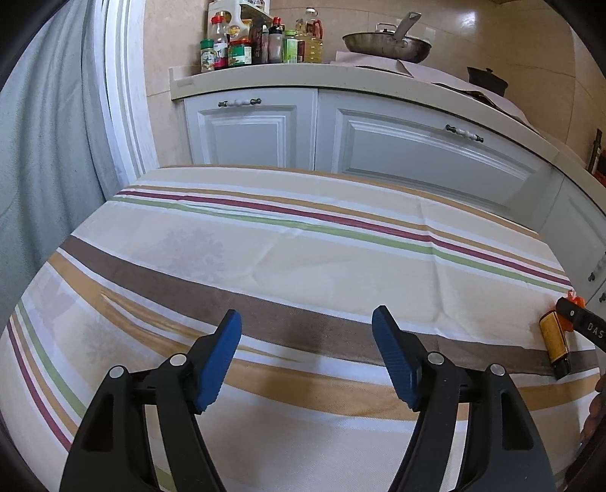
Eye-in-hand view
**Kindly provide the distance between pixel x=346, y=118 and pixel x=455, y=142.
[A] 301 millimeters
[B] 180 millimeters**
A

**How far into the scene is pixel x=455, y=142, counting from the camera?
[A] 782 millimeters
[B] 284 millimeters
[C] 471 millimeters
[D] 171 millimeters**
C

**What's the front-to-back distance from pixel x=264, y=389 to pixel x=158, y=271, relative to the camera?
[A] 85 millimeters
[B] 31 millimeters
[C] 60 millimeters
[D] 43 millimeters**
C

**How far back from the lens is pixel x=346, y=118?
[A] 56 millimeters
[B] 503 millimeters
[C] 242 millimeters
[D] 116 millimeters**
B

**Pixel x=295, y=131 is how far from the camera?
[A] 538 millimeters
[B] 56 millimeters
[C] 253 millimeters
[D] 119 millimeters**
A

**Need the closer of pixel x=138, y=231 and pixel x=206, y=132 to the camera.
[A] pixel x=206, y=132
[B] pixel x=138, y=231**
B

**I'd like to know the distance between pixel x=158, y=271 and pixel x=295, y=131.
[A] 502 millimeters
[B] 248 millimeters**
A

